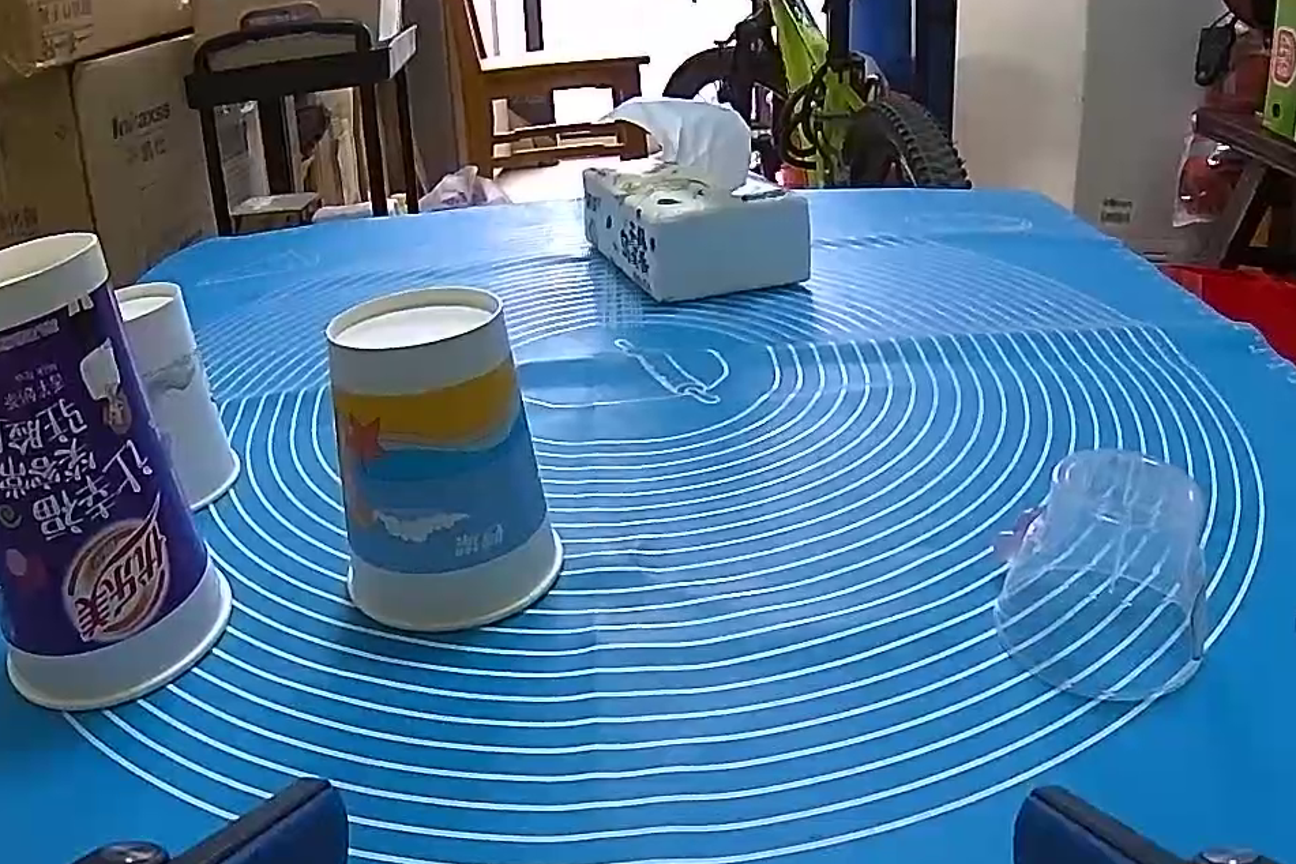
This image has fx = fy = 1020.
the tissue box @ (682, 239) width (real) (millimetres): 60
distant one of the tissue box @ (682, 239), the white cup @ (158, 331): tissue box
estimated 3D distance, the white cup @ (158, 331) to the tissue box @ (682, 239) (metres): 0.270
